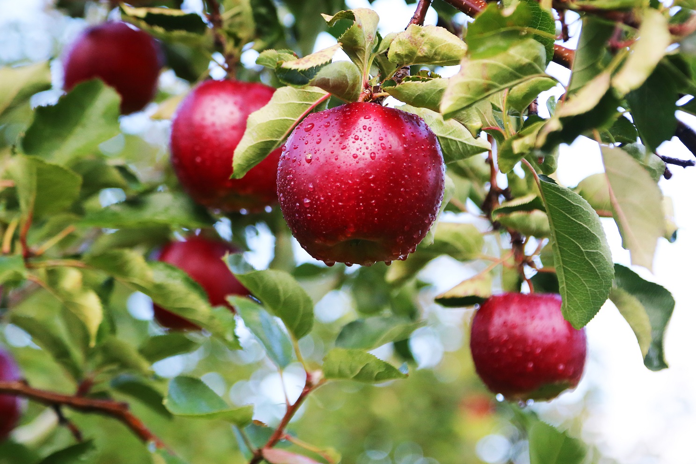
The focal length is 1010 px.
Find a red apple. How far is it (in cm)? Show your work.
Position in the image: (360, 183)
Edge pixels: (285, 212), (439, 153)
Size in pixels = √((439 − 285)² + (212 − 153)²) = 165 px
Physical size ≈ 7.0 cm
Depth = focal length × physical size ÷ size in pixels = 1010 × 7.0 ÷ 165 = 42.8 cm
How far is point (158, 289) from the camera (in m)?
0.57
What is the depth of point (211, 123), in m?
0.61
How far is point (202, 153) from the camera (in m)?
0.61
